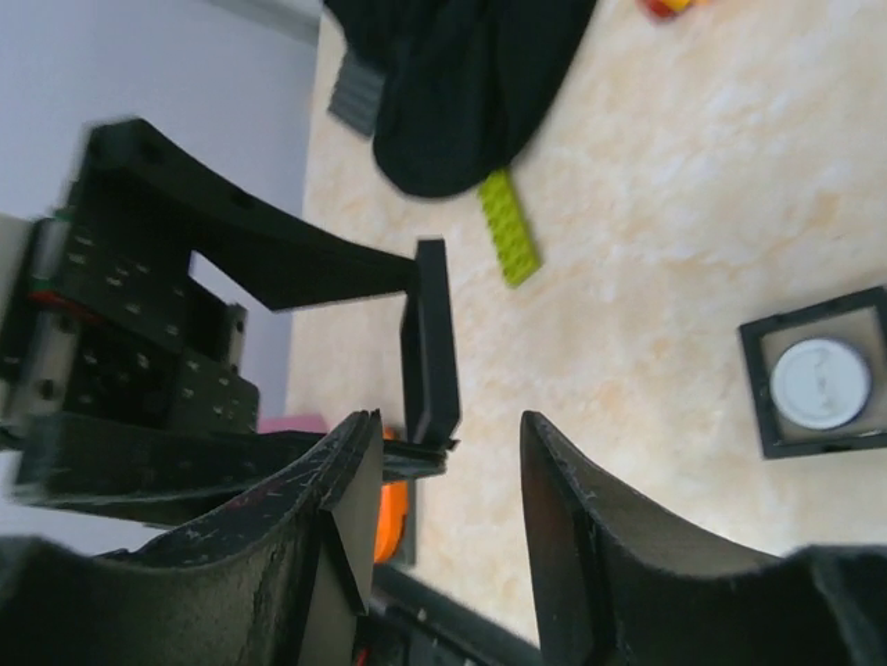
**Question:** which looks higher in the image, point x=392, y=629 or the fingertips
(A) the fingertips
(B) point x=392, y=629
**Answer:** A

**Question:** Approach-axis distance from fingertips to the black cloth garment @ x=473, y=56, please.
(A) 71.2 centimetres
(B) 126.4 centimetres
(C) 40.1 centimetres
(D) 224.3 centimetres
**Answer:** C

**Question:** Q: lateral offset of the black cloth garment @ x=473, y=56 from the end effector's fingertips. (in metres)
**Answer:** right: 0.013 metres

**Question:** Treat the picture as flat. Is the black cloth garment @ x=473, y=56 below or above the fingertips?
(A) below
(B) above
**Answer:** B

